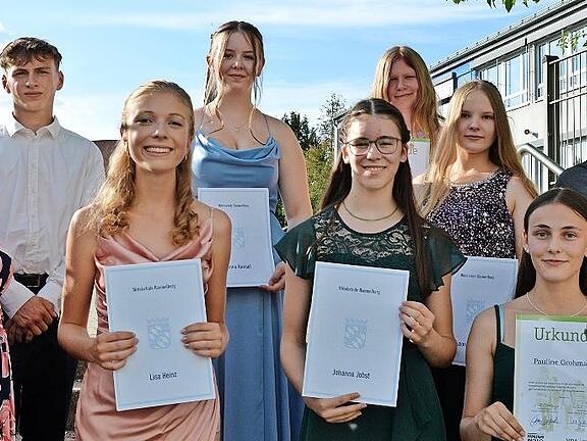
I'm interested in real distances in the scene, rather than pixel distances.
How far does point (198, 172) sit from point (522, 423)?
76.9 inches

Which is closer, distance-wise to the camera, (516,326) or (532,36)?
(516,326)

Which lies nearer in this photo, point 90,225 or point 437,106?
point 90,225

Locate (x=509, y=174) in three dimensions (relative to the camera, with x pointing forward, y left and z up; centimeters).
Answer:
(386, -96, 21)

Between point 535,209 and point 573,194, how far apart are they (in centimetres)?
15

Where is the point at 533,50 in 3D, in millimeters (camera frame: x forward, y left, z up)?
(34568, -9566, 6767)

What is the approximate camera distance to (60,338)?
10.4 ft

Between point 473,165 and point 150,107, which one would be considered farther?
point 473,165

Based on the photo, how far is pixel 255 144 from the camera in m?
4.17

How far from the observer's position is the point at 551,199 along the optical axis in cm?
318

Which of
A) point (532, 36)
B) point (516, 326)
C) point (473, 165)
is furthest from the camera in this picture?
point (532, 36)

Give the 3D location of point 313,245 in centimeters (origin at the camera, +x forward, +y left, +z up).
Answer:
(312, -7, -9)

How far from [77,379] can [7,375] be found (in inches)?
123

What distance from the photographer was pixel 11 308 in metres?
3.78

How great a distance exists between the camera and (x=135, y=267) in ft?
9.66

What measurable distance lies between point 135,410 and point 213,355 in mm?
360

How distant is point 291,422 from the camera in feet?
14.0

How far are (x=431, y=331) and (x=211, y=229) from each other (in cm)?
91

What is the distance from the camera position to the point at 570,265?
3086 millimetres

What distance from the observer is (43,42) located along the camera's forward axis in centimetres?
418

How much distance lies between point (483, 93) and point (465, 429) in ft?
5.24

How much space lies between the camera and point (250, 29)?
13.7 ft

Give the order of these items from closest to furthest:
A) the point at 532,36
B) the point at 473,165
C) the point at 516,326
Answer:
1. the point at 516,326
2. the point at 473,165
3. the point at 532,36
